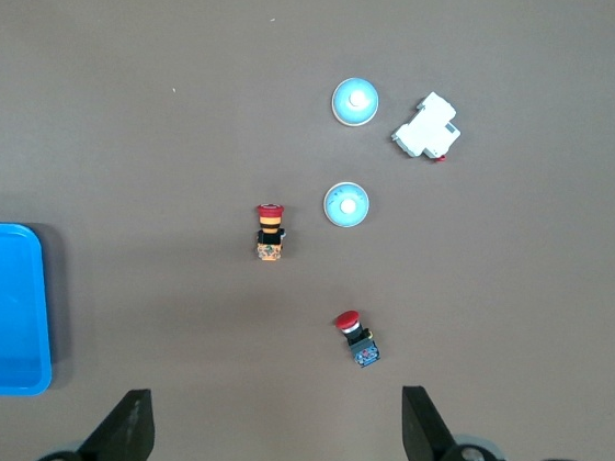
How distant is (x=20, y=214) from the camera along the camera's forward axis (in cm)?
62.5

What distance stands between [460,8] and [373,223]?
0.315 m

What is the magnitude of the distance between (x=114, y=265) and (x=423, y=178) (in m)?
0.474

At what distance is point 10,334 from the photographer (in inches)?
25.44

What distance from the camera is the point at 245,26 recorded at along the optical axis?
58.8 cm

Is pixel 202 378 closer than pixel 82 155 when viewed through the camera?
No

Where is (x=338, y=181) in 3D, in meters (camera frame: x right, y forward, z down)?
(0.044, 0.614, -0.070)

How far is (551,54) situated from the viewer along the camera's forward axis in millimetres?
585

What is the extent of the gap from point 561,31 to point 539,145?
15.3cm

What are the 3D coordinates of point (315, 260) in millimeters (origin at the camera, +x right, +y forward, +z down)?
(11, 629, 45)

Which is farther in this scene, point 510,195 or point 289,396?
point 289,396

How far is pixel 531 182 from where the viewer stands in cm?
60.8

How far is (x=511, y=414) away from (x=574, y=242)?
28.3cm

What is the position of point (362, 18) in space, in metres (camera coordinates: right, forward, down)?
(0.075, 0.584, -0.290)

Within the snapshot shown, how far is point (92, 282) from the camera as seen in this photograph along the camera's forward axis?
63.7 cm

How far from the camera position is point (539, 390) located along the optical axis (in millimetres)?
650

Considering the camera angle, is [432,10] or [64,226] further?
[64,226]

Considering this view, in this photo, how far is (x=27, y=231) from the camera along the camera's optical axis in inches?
23.40

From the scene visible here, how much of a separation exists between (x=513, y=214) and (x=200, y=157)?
461 mm

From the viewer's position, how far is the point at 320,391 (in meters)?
0.655

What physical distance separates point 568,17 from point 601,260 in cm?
34.5
